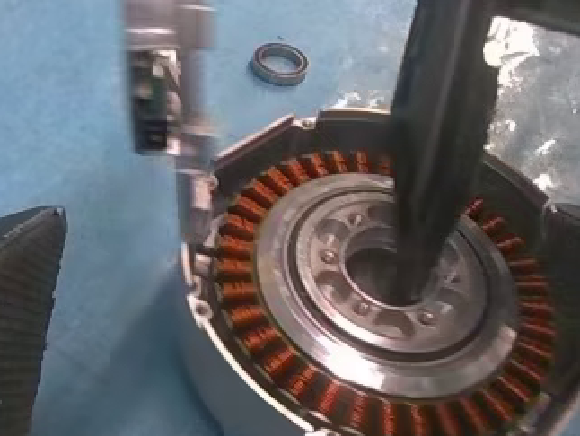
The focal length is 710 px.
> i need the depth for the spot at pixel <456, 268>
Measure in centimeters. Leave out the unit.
16.4
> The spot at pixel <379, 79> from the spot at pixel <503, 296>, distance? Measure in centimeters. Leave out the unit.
11.5
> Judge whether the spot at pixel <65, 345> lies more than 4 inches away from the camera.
Yes
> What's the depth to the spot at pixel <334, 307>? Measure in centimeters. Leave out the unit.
15.0
